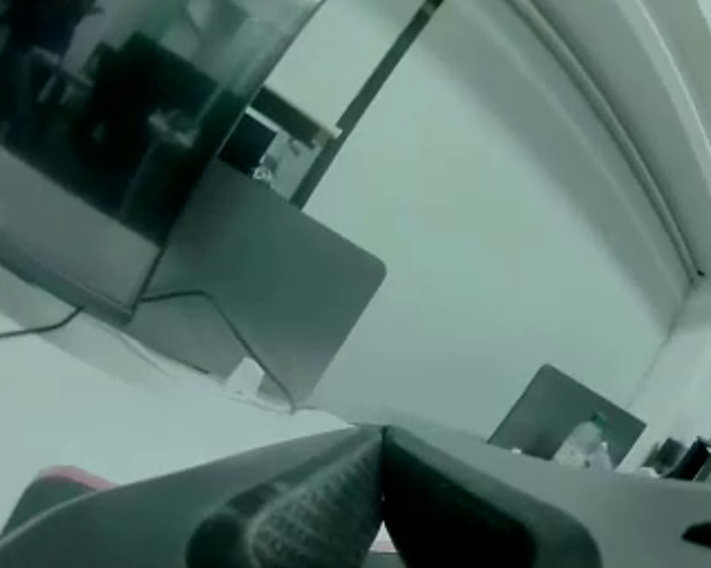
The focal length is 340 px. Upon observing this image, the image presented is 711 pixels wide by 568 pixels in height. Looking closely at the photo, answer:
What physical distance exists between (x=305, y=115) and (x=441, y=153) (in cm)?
32.0

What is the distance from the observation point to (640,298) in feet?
3.747

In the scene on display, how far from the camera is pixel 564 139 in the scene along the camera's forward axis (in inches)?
32.32

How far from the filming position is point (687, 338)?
1222 mm

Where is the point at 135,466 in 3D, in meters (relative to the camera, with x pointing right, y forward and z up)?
(-0.196, 0.258, -0.162)

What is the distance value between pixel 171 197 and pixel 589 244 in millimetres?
1151

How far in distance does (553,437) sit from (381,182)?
72.5 cm

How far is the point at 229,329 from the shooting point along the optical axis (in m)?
0.411

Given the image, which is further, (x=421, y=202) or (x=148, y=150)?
(x=421, y=202)

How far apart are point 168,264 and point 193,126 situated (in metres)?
0.195

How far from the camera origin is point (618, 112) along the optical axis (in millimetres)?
823

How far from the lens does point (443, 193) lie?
0.764 meters

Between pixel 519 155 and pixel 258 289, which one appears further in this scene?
pixel 519 155

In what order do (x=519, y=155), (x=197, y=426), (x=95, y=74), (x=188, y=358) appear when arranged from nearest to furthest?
(x=95, y=74)
(x=197, y=426)
(x=188, y=358)
(x=519, y=155)

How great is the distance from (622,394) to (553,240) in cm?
100.3

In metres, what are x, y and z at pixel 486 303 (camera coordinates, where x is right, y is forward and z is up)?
(0.354, 0.883, -0.054)

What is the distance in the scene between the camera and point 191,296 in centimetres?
38.6

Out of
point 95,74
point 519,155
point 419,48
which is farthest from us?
point 519,155

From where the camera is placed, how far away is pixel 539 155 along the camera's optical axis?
0.811 meters

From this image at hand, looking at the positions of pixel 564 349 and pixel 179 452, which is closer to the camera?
pixel 179 452

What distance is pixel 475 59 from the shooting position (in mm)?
689

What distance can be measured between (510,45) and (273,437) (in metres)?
0.987

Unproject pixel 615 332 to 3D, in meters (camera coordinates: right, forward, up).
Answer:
(1.030, 1.135, -0.206)
